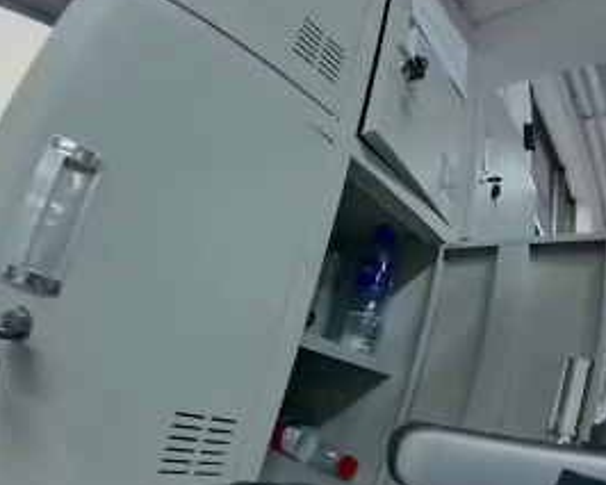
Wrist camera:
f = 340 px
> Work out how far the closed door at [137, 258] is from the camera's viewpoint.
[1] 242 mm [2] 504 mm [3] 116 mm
[1] 242 mm
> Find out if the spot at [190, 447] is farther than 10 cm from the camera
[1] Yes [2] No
[1] Yes
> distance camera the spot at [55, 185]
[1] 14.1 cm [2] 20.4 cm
[2] 20.4 cm
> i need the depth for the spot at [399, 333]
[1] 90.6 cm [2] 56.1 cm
[2] 56.1 cm
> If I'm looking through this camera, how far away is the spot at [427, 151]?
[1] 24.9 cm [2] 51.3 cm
[2] 51.3 cm
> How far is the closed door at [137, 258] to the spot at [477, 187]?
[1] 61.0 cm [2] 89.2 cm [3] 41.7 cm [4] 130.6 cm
[1] 61.0 cm
